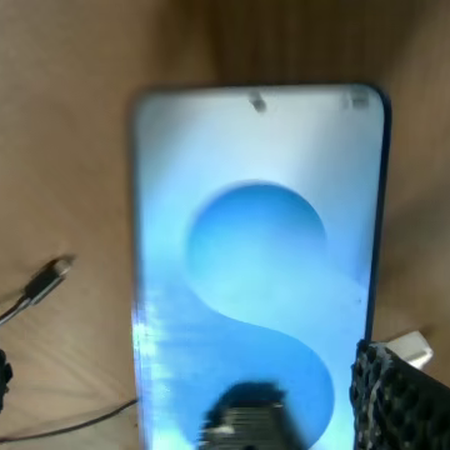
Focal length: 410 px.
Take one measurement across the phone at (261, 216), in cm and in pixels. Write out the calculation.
Real span ~ 9.0 cm
Opposite edges: (261, 86), (261, 383)
Span in pixels = 383 - 86 = 297 px
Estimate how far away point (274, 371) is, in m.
0.129
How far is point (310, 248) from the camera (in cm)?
11.7
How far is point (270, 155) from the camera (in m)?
0.110
